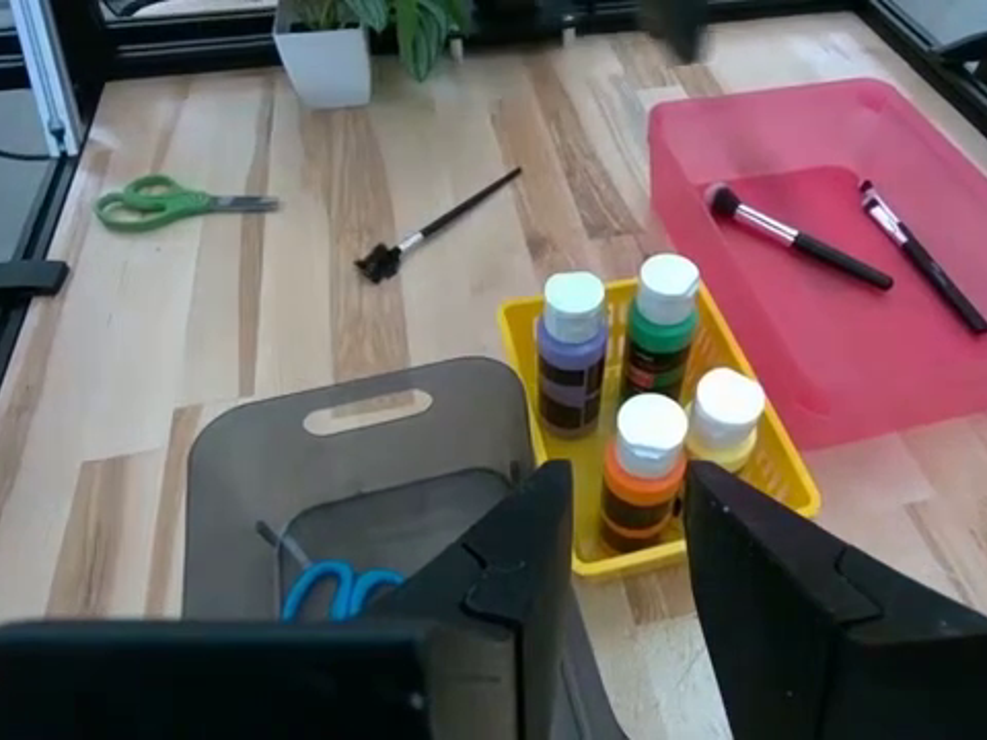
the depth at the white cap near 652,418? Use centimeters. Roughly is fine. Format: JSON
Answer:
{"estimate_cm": 26}
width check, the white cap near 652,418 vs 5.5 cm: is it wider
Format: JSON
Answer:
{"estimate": false}
